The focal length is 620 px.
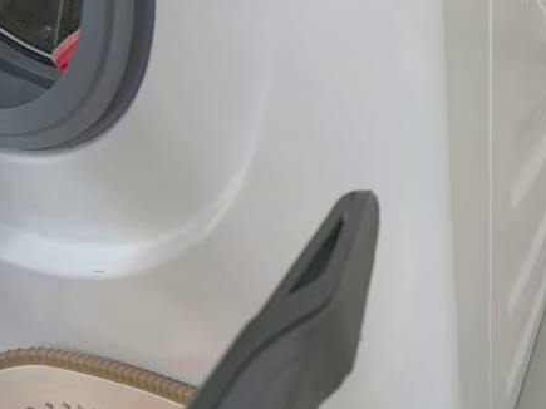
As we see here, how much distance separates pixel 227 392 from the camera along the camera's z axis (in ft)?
0.254

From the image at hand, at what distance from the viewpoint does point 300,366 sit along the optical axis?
0.081 m

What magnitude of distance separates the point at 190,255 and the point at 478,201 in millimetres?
166

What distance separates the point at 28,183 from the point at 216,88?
7.78 inches

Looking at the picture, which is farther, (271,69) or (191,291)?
(191,291)

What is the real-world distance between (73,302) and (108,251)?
0.065 m

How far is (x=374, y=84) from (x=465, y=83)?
0.117ft

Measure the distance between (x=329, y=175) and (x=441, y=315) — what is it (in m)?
0.090

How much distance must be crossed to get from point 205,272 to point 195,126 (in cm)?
8.8

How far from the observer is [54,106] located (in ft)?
1.259

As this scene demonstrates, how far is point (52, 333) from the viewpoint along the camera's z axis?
537 mm

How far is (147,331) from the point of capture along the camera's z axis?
45.6 centimetres

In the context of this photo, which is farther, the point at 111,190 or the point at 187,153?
the point at 111,190

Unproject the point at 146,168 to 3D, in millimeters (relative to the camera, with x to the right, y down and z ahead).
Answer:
(-67, -21, 382)

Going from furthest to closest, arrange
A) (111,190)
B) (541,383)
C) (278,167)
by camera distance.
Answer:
(541,383) > (111,190) > (278,167)

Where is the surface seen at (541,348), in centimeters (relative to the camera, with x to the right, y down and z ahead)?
(26.1, 14.9, 58.5)

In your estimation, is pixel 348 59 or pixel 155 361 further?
pixel 155 361

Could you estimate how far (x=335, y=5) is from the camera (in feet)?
0.723

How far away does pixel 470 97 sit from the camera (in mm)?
239

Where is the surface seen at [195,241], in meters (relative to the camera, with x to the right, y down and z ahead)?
(-0.039, 0.019, 0.363)

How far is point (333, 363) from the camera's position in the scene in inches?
3.52

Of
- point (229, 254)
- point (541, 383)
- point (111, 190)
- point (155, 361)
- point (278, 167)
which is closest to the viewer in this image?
point (278, 167)

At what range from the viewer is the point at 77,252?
0.460 metres
